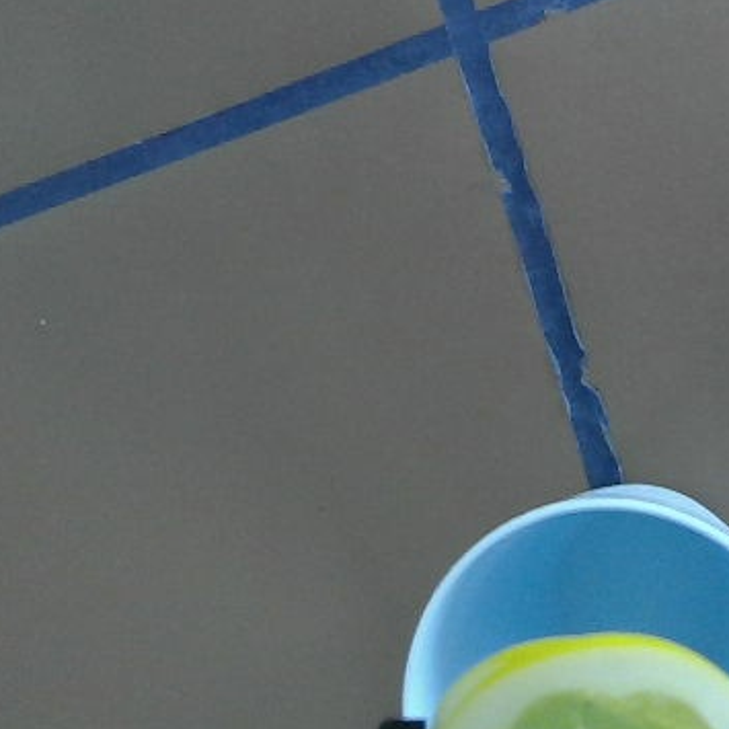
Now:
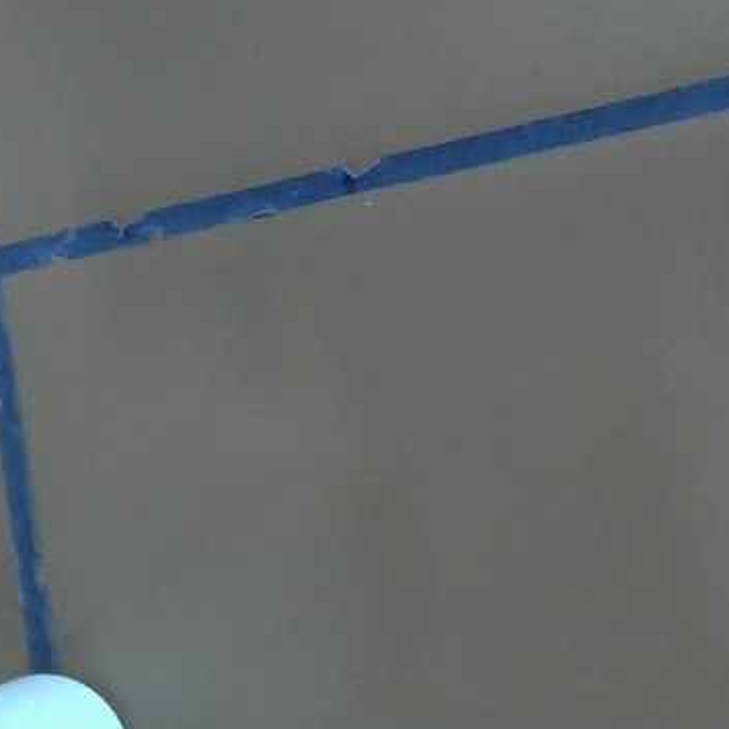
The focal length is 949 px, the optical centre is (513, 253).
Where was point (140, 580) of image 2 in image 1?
[716, 362]
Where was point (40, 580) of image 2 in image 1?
[588, 381]
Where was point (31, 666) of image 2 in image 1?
[592, 483]
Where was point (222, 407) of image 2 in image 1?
out of view
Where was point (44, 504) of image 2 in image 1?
[580, 292]
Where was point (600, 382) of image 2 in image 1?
out of view
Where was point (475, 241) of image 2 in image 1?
out of view
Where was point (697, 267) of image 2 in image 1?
out of view
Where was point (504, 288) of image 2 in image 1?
out of view
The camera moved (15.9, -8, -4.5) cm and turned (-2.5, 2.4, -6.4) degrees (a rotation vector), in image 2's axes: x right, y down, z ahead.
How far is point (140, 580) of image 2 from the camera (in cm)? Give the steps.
In image 1: (716, 362)
Lens distortion: small
Without the rotation = (716, 362) rotated by (2.5, -2.4, 6.4) degrees = (663, 339)
Disparity in x = 663 − 140 = 523 px
Pixels from centre = 663 − 513 = 150 px
Depth = (focal length × move right − pixels from centre × move ahead) / disparity = (949 × 15.9 − 150 × (-4.5)) / 523 = (15089.1 − (-675)) / 523 = 15764.1 / 523 = 30.1 cm
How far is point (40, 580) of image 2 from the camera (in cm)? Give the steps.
In image 1: (588, 381)
Lens distortion: small
Without the rotation = (588, 381) rotated by (2.5, -2.4, 6.4) degrees = (536, 344)
Disparity in x = 536 − 40 = 496 px
Pixels from centre = 536 − 513 = 23 px
Depth = (focal length × move right − pixels from centre × move ahead) / disparity = (949 × 15.9 − 23 × (-4.5)) / 496 = (15089.1 − (-103.5)) / 496 = 15192.6 / 496 = 30.6 cm
